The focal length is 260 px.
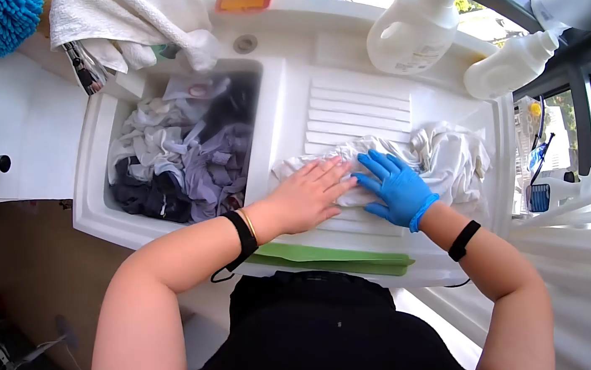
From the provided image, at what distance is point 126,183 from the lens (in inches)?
23.34

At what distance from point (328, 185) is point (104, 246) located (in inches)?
70.97

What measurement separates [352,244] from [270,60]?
431mm

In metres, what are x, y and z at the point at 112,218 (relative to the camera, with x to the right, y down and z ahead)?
(-0.484, 0.095, 0.554)

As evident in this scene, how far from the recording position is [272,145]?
1.746ft

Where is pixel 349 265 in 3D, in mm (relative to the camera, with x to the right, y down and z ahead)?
(109, 162, 491)

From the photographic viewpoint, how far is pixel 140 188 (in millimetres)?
589

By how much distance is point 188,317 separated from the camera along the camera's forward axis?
1221 mm

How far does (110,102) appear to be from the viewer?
1.869 feet

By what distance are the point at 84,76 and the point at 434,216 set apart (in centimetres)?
61.6

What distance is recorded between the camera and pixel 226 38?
54.7 centimetres

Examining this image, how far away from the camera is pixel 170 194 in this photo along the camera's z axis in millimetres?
607

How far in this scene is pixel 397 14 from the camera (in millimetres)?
355

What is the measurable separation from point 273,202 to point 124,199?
463 millimetres

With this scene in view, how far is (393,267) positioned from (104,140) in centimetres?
80.8

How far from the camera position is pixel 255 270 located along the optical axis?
1.764 ft

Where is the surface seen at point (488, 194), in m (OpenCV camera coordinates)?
(0.494, 0.029, 0.521)
